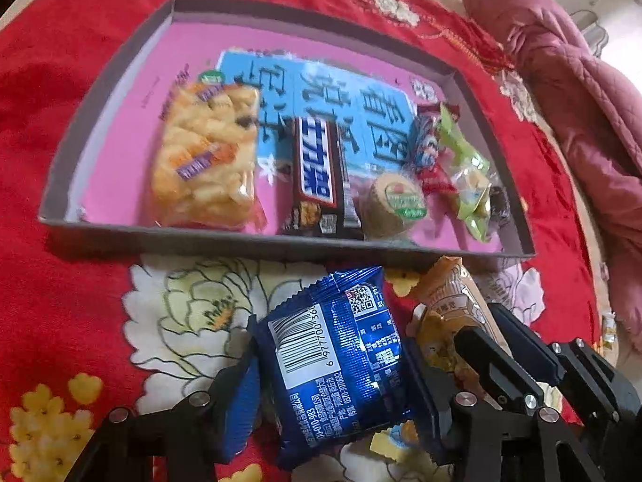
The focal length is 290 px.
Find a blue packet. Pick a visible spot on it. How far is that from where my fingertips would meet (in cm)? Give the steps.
Where the fingertips would meet: pixel (335, 343), depth ≈ 13.1 cm
Blue packet: pixel (330, 343), depth ≈ 10.3 cm
Forward = object depth - fingertip depth = 10.3 - 13.1 = -2.8 cm
Right of the fingertips ≈ -0.2 cm
Down from the fingertips ≈ -0.7 cm
Total distance = sqrt(forward^2 + right^2 + down^2) = sqrt((-2.8)^2 + (-0.2)^2 + (-0.7)^2) = 2.9 cm
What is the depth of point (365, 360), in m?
0.10
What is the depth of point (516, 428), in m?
0.06
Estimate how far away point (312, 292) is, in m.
0.11
